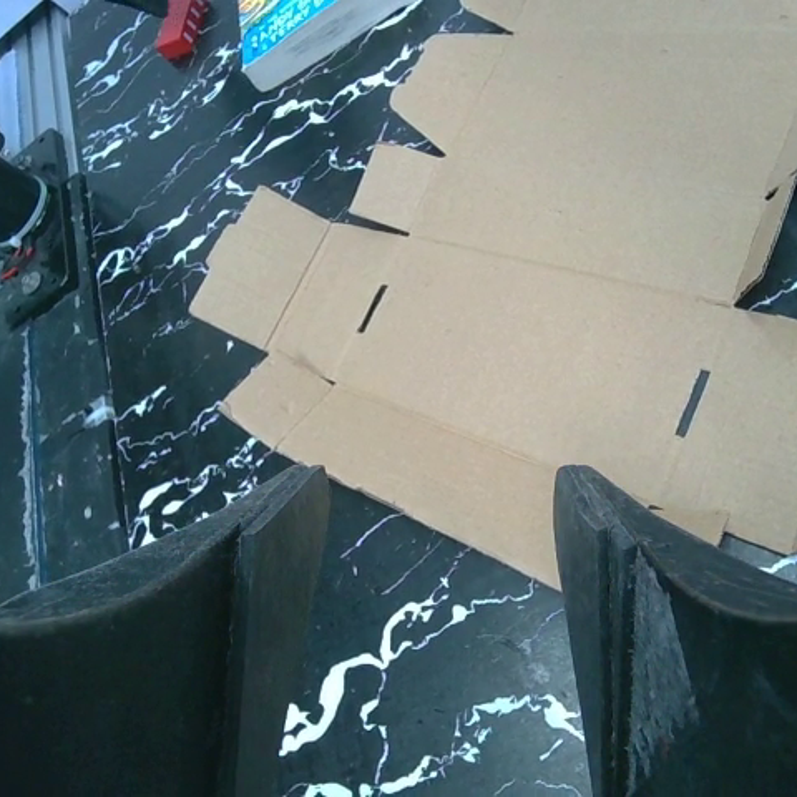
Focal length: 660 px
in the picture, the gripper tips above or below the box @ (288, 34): Below
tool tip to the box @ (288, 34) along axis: 38.6 cm
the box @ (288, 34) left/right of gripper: Left
